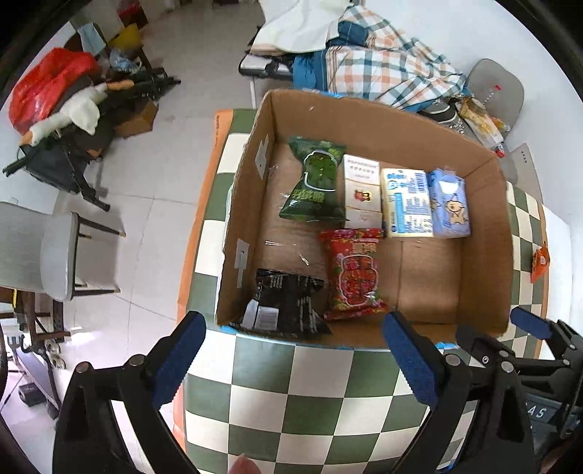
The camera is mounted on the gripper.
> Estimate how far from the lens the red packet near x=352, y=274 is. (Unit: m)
0.259
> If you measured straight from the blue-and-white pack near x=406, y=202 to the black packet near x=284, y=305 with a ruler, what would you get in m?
0.196
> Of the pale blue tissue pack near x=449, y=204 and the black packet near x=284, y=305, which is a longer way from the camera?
pale blue tissue pack
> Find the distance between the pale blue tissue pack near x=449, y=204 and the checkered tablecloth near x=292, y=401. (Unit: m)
0.373
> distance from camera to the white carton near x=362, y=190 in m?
0.295
